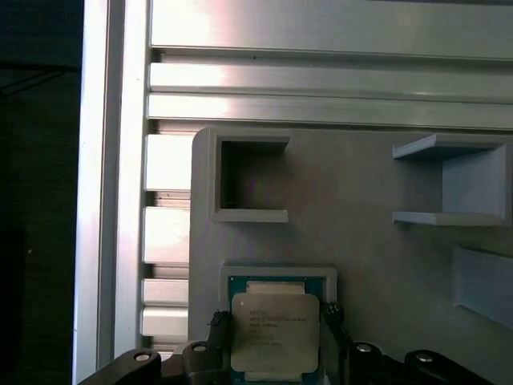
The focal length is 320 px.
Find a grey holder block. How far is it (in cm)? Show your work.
Position in the image: (476, 166)
Endpoints: (452, 225), (453, 140)
Size in pixels = √((453 - 452)² + (225 - 140)²) = 85 px
Actual size ≈ 3.6 cm
Depth = focal length · actual size / size in pixels = 320 · 3.6 / 85 = 13.6 cm
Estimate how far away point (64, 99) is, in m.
1.00
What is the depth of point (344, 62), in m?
0.18
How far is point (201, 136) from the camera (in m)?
0.17
